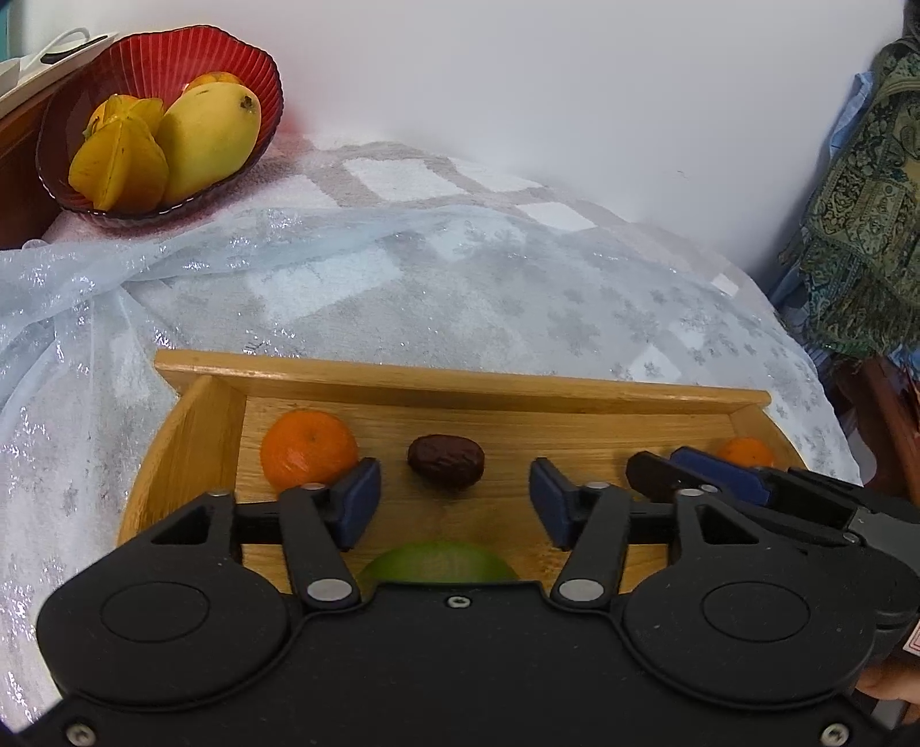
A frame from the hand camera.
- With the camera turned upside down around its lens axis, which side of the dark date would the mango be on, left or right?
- right
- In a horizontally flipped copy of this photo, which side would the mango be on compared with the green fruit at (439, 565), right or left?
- right
